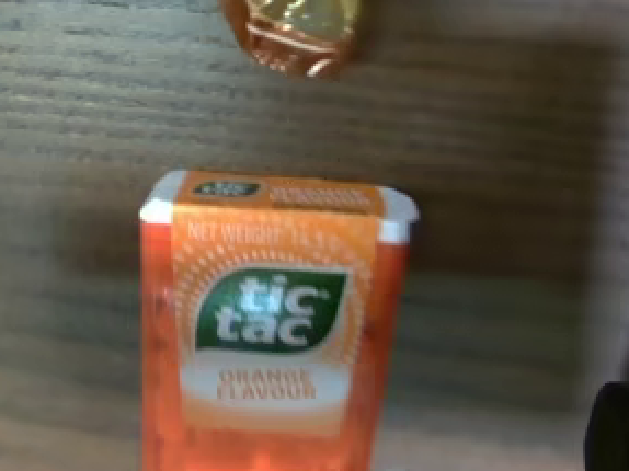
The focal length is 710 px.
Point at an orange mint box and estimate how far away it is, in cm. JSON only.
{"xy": [272, 250], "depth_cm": 9.7}
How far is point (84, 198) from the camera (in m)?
0.112
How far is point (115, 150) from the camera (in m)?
0.109
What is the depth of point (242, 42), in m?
0.097
